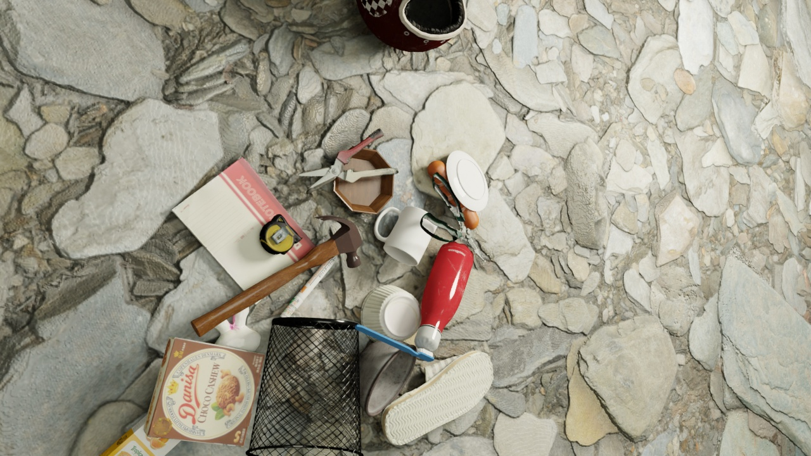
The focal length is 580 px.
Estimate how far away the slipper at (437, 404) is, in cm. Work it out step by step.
Opposite edges: (381, 423), (492, 365)
True size across the line of sight ≈ 24.1 cm
Apparent size = √((492 − 381)² + (423 − 365)²) = 125 px
Depth = focal length × true size ÷ apparent size = 580 × 24.1 ÷ 125 = 111.8 cm
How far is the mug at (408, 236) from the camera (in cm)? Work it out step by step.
Opposite edges: (376, 218), (428, 244)
True size across the line of sight ≈ 11.2 cm
Apparent size = √((428 − 376)² + (244 − 218)²) = 58 px
Depth = focal length × true size ÷ apparent size = 580 × 11.2 ÷ 58 = 112.0 cm
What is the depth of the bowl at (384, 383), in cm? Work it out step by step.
Opposite edges: (374, 341), (374, 416)
True size across the line of sight ≈ 13.4 cm
Apparent size = 416 − 341 = 75 px
Depth = focal length × true size ÷ apparent size = 580 × 13.4 ÷ 75 = 103.6 cm
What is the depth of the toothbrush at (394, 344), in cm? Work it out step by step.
Opposite edges: (355, 326), (433, 360)
True size across the line of sight ≈ 14.3 cm
Apparent size = √((433 − 355)² + (360 − 326)²) = 85 px
Depth = focal length × true size ÷ apparent size = 580 × 14.3 ÷ 85 = 97.6 cm
